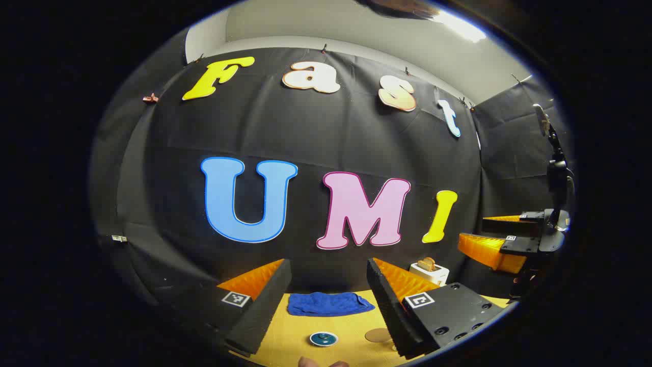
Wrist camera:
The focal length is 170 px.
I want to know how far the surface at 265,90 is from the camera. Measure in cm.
49.7 centimeters

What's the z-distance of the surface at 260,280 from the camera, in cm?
10.0 centimeters

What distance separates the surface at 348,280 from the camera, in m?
0.578 meters

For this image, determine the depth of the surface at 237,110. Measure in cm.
46.7 centimeters

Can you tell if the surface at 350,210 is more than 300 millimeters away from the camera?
yes

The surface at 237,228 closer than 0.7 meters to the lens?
yes

